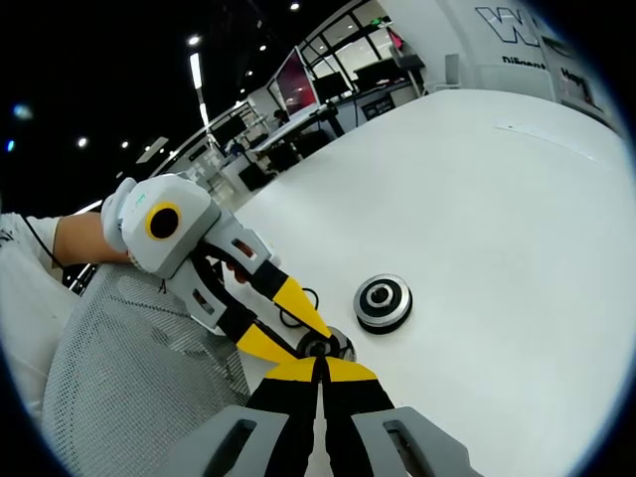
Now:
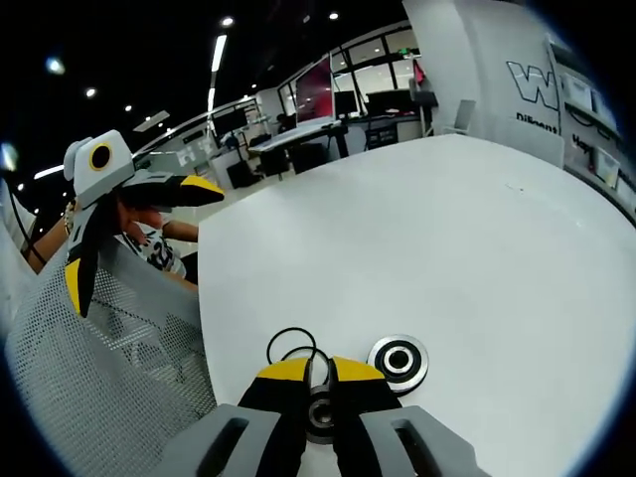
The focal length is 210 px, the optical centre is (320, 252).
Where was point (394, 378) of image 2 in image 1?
[377, 313]
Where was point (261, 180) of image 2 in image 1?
[275, 177]
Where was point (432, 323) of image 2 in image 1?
[419, 263]
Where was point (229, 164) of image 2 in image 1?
[239, 170]
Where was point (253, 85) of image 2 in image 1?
[242, 90]
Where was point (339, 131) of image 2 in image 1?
[329, 114]
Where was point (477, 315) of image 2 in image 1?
[464, 250]
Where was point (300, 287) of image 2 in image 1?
[304, 256]
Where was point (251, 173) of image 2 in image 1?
[264, 173]
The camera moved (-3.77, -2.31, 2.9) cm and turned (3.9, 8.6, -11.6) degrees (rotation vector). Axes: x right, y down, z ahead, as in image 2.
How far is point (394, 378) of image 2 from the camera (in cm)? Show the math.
In image 1: (377, 313)
Lens distortion: too large to triangulate
Depth by eye ≈ 10.9 cm
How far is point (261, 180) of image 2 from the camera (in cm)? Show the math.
In image 1: (275, 177)
Lens distortion: small
Without the rotation = (275, 177) rotated by (-3.9, -8.6, 11.6) degrees = (258, 179)
Disparity in x = 258 − 261 = -3 px, too small to triangulate
Depth by eye ≈ 318.5 cm
